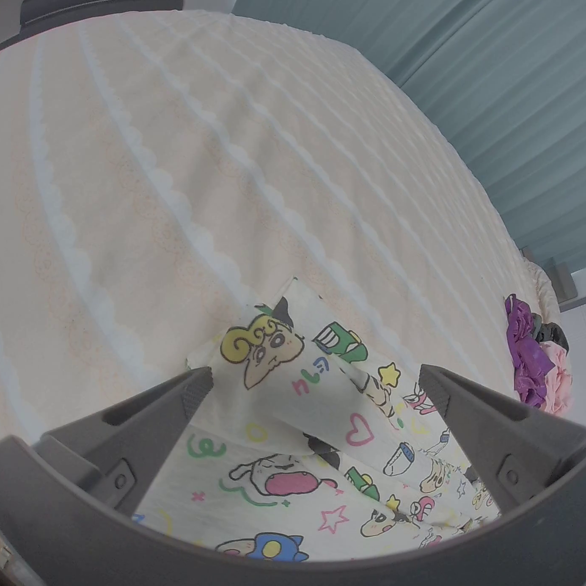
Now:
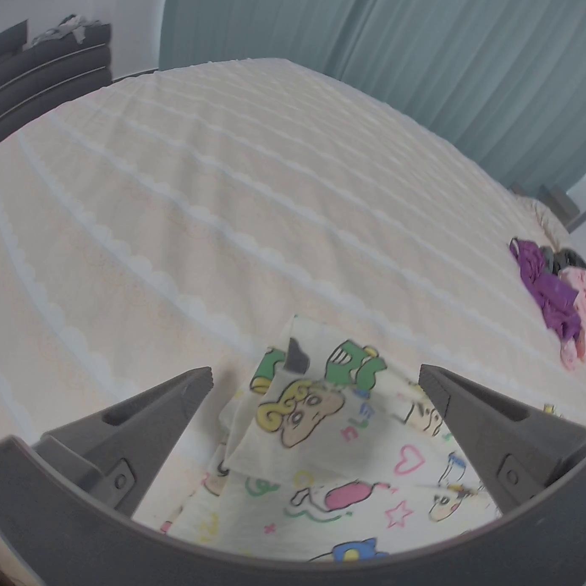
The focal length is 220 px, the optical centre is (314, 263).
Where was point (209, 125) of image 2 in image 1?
[270, 78]
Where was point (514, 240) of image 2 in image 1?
[511, 296]
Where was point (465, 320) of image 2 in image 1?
[449, 350]
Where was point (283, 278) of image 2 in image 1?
[299, 244]
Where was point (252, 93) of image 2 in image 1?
[318, 66]
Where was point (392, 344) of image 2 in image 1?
[380, 346]
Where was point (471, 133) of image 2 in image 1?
[505, 184]
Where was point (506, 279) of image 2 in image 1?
[494, 329]
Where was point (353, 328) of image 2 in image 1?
[349, 317]
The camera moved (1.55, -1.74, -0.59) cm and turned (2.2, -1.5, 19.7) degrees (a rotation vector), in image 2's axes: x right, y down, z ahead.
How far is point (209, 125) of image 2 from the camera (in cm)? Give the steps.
Match in image 1: (270, 78)
Lens distortion: too large to triangulate
Depth ≈ 29.4 cm
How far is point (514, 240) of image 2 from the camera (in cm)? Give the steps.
Match in image 1: (511, 296)
Lens distortion: too large to triangulate
Depth ≈ 43.1 cm
